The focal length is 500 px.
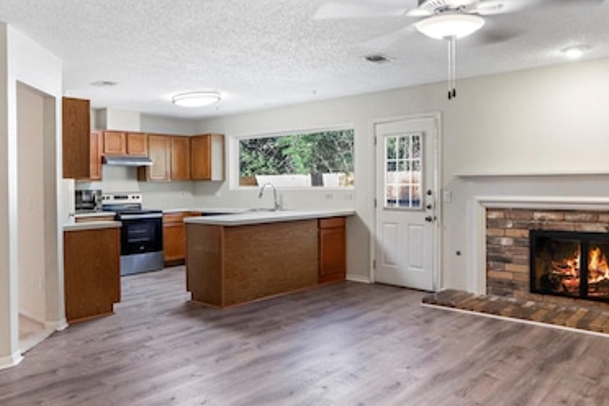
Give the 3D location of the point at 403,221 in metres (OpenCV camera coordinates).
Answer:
(1.22, 0.23, 6.30)

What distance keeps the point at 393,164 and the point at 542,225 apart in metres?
1.87

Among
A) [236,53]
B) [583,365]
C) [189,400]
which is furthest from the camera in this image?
[236,53]

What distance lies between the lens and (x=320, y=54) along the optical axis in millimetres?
4586

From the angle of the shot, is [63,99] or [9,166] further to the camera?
[63,99]

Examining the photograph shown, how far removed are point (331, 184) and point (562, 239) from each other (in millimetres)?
3038

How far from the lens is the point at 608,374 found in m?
3.46

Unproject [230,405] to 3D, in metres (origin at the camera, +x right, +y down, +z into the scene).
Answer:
(-0.44, 1.18, 2.89)

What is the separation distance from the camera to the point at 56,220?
4.28m

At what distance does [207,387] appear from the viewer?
124 inches

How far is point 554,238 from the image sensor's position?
529cm

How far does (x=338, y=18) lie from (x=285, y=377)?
2544 mm

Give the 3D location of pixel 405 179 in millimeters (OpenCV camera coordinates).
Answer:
(1240, -299, 6284)

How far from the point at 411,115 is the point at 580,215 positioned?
2146 millimetres

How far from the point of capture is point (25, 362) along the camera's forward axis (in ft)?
11.6

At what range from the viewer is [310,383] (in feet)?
10.5

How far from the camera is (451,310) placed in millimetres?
5104

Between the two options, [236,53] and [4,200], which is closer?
[4,200]

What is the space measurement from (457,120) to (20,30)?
14.8 feet

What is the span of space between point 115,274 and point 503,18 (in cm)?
407

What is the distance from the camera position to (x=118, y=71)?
501 cm

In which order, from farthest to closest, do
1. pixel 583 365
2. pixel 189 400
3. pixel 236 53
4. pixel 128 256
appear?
pixel 128 256, pixel 236 53, pixel 583 365, pixel 189 400

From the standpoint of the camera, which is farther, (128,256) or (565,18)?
(128,256)
